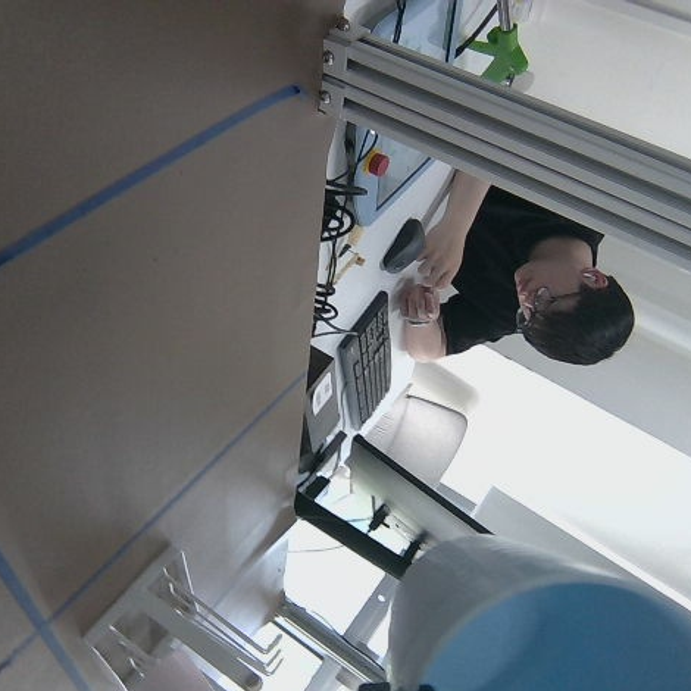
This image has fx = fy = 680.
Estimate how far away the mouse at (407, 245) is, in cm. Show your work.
Physical size ≈ 10.0 cm
Opposite edges: (390, 272), (421, 224)
Apparent size = √((421 - 390)² + (272 - 224)²) = 57 px
Depth = focal length · physical size / apparent size = 680 · 10.0 / 57 = 119.3 cm
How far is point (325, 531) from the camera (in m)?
1.287
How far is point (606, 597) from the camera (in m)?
0.186
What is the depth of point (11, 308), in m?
0.391
